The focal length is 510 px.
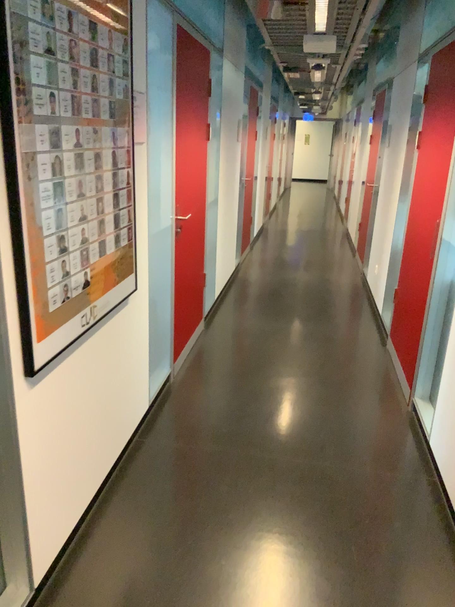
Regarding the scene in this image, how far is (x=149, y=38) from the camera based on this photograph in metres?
2.51

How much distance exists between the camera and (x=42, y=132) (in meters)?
1.43

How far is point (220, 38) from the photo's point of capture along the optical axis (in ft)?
11.7

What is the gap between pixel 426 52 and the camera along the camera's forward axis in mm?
3418

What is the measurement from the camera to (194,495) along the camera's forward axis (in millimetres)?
2270

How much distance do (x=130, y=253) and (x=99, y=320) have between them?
1.31 ft

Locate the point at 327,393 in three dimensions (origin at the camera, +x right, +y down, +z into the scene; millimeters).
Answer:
(642, 618, 3240)

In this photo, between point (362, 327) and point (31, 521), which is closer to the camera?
point (31, 521)

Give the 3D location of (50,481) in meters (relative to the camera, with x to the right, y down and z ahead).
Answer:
(-0.60, 0.62, 1.71)

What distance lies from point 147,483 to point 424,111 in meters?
2.90

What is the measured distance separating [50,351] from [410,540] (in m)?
1.62

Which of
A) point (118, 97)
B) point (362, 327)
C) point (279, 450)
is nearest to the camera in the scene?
point (118, 97)

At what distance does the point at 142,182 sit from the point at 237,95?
3005 mm

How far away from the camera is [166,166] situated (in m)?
2.87

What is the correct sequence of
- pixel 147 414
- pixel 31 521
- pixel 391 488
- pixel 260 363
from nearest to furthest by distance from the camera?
pixel 31 521, pixel 391 488, pixel 147 414, pixel 260 363

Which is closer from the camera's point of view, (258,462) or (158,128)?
(258,462)

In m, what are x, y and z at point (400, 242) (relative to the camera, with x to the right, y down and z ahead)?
(1.40, -0.44, 4.07)

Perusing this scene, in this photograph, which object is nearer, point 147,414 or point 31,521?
point 31,521

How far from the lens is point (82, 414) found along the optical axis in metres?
1.95

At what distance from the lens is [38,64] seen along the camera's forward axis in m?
1.38

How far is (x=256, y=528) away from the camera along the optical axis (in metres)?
2.09

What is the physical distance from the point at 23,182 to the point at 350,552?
5.87ft

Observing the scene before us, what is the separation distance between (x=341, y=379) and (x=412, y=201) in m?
1.32
